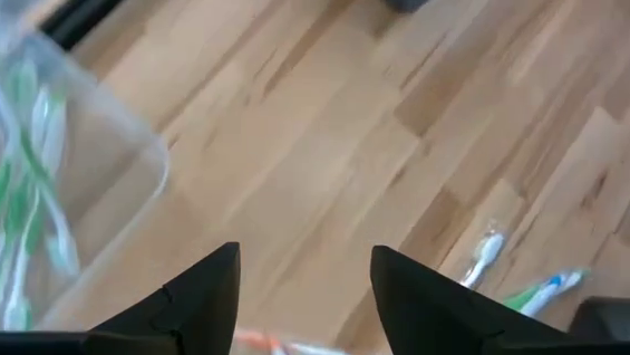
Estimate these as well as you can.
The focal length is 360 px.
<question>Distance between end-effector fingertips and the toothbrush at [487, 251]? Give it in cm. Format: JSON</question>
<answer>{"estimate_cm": 30.6}</answer>
